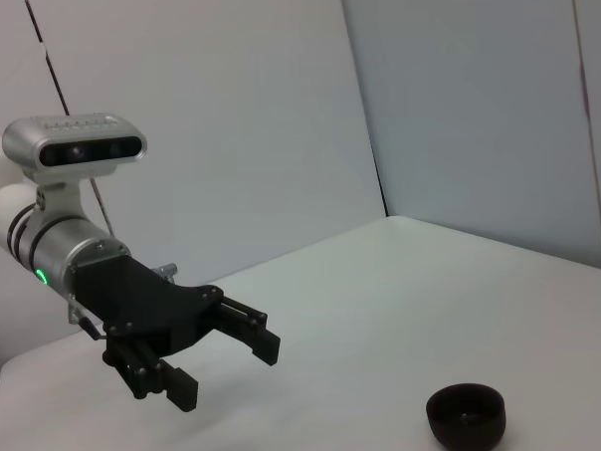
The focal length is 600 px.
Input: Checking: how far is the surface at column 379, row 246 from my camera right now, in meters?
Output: about 0.841 meters
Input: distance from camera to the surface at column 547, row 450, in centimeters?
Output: about 38.7 centimeters
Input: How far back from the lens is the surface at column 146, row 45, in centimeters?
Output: about 78.3 centimeters
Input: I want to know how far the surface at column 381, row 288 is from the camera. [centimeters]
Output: about 69.7 centimeters
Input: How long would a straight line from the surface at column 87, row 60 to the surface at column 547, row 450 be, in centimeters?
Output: about 66.5 centimeters
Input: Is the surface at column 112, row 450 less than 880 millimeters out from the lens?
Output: yes
